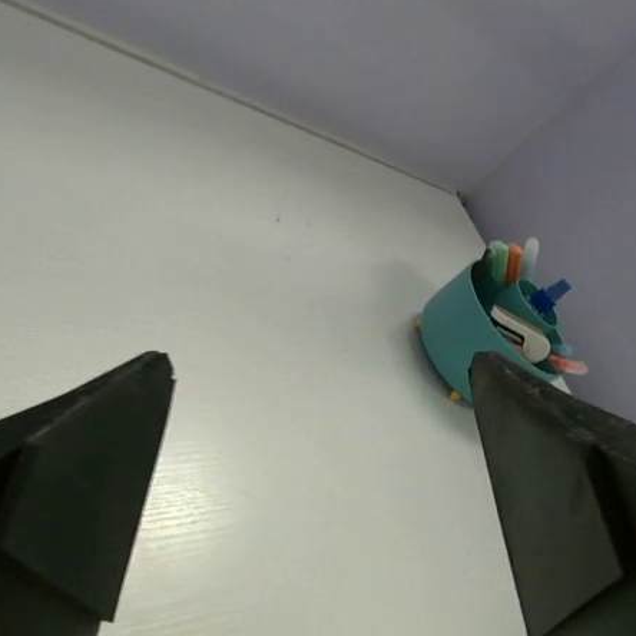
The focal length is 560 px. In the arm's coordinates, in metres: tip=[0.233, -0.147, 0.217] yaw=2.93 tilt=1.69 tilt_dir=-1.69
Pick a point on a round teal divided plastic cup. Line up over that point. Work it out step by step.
Round teal divided plastic cup: pixel (456, 328)
Going straight down, the gripper lands at: (60, 598)
Offset right in the image ≈ 0.265 m
Offset up in the image ≈ 0.291 m
Image right, in the arm's axes = (cos(yaw), sin(yaw)) = (cos(2.93), sin(2.93)) = (-0.978, 0.210)
Image up, in the arm's axes = (-sin(yaw), cos(yaw)) = (-0.210, -0.978)
Move = offset right × image right + offset up × image up = 0.265 × (-0.978, 0.210) + 0.291 × (-0.210, -0.978) = (-0.320, -0.229) m
New position = tip + move = (0.233, -0.147) + (-0.320, -0.229) = (-0.087, -0.376) m
Length of the move = √((-0.320)² + (-0.229)²) = 0.393 m
Lined up already (within 0.02 m)? 0.393 ≥ 0.02, so no
